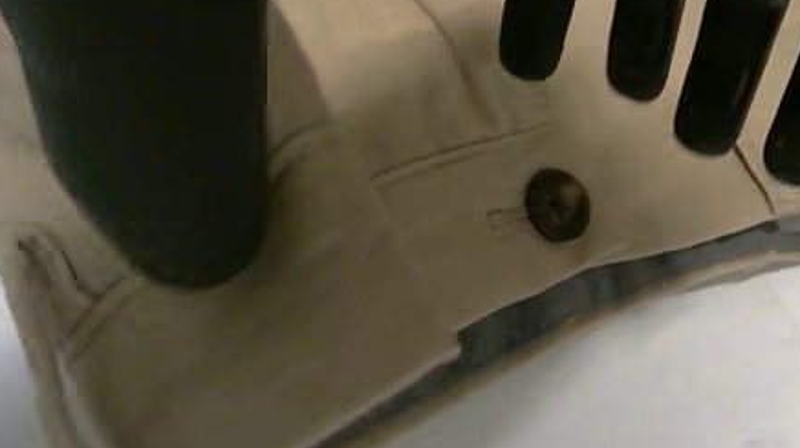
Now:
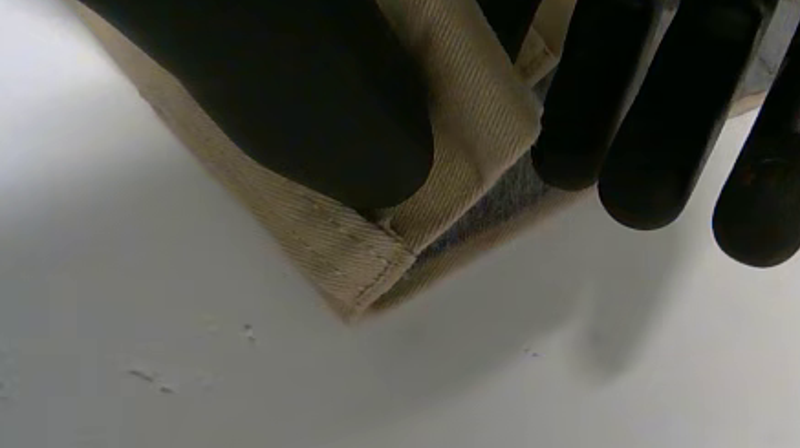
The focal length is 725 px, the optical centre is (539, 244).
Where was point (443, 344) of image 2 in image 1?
out of view
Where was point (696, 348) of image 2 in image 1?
out of view
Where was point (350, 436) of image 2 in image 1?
out of view
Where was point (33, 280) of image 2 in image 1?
out of view
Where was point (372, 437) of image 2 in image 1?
out of view
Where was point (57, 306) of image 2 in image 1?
out of view
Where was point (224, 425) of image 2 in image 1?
out of view
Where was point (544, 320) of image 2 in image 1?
out of view
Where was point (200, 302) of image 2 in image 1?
out of view
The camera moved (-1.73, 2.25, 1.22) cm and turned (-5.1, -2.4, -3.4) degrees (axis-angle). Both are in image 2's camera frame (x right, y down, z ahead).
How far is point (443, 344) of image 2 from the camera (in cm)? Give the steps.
In image 1: out of view, so can't triangulate
Depth by eye ~ 13.4 cm
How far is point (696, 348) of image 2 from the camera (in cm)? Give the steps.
In image 1: out of view, so can't triangulate
Depth by eye ~ 16.1 cm
